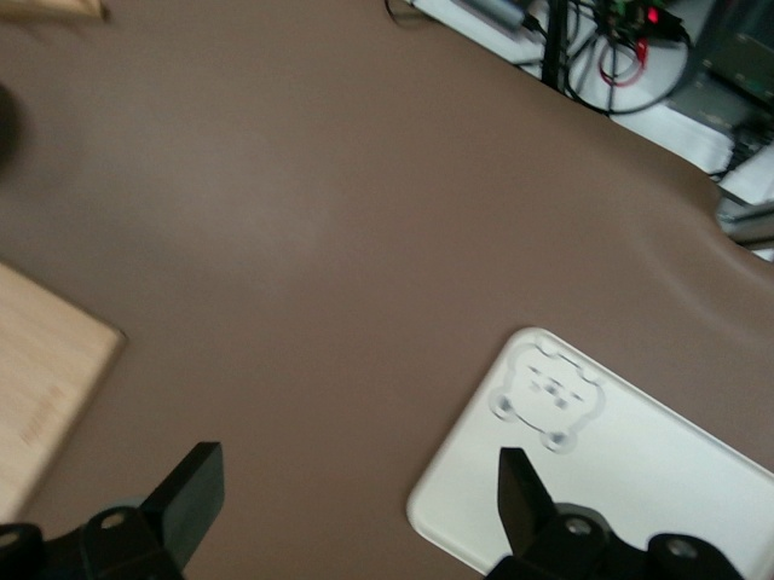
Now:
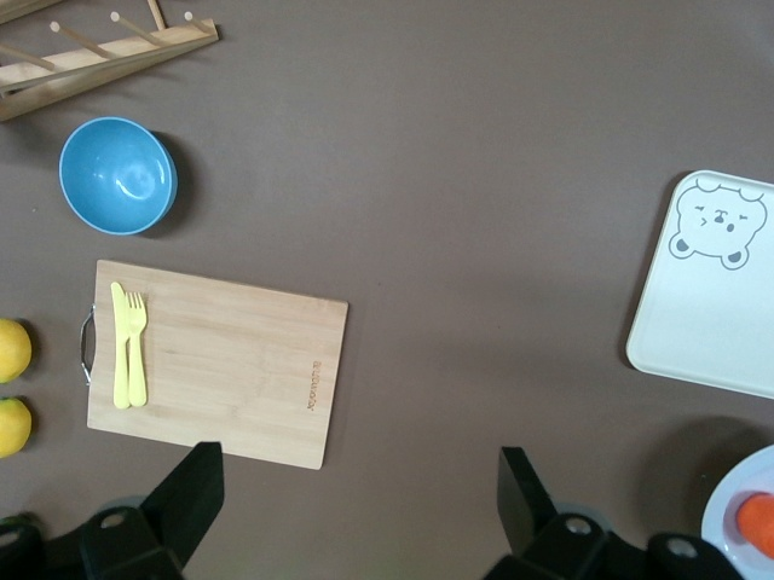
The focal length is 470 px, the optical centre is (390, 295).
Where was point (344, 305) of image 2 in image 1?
[114, 334]
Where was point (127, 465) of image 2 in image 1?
out of view
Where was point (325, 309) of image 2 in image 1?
[91, 331]
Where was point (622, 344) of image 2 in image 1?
[406, 493]
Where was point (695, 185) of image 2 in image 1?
[534, 343]
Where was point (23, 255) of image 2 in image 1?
out of view
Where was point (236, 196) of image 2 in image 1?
[53, 176]
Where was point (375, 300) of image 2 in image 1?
[153, 341]
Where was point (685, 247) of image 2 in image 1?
[506, 406]
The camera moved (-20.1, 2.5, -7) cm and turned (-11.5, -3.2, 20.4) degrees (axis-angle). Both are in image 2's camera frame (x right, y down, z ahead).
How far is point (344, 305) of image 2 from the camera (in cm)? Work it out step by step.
Same point in image 1: (114, 334)
Lens distortion: small
With the camera's turn undone = (114, 334) rotated by (11.5, 3.2, -20.4) degrees = (165, 327)
Parallax in x = 165 - 344 = -179 px
Pixels from centre = 165 - 390 = -225 px
Depth = (focal length * move right - pixels from centre * move ahead) / parallax = (470 * (-20.1) - (-225) * (-7)) / (-179) = (-9447 - 1575) / (-179) = -11022 / (-179) = 61.6 cm
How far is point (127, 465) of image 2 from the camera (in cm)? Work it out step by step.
Same point in image 1: out of view, so can't triangulate
Depth ≈ 66.4 cm
